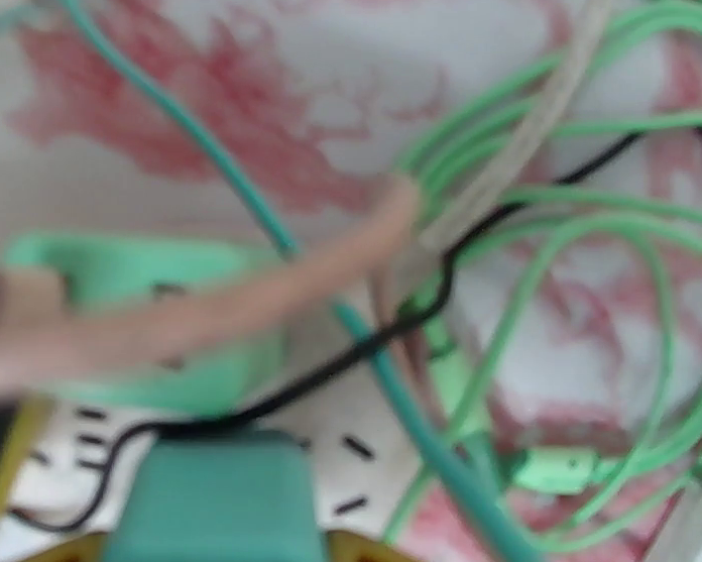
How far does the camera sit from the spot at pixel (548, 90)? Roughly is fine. 16cm
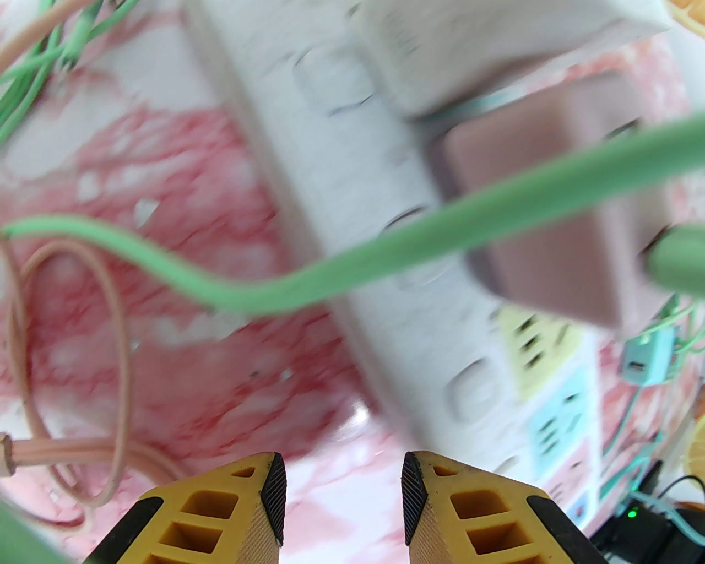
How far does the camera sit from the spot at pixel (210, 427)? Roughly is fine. 10cm
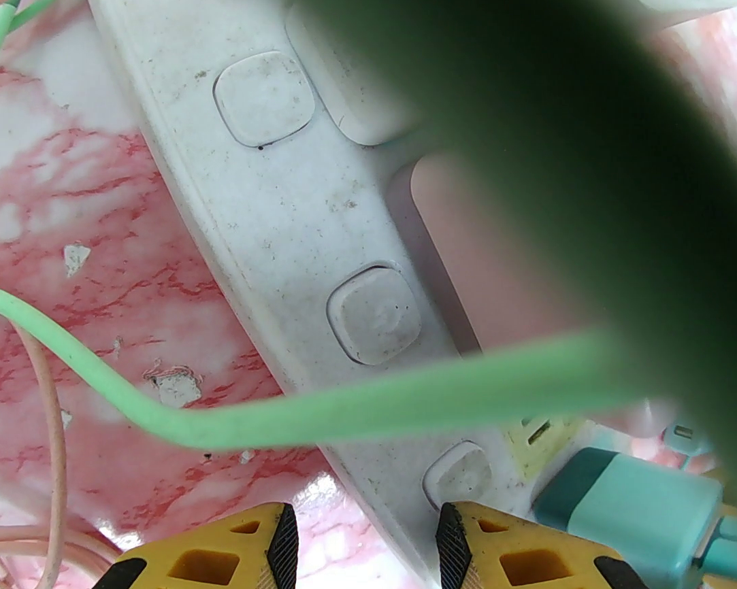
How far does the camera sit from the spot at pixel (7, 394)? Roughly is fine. 8cm
